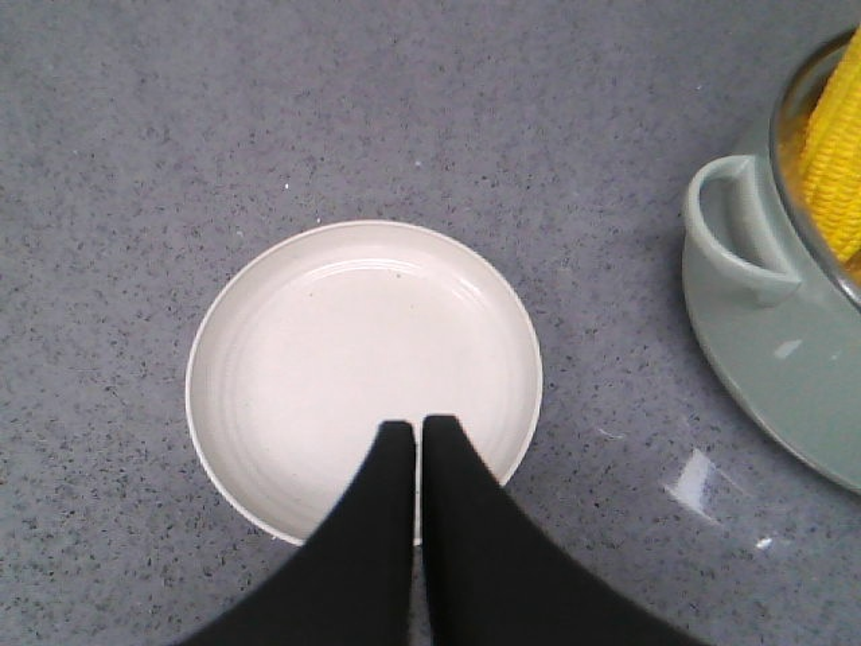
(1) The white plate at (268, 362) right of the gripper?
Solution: no
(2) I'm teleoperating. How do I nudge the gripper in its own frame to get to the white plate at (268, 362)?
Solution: 79 mm left / 107 mm down / 248 mm forward
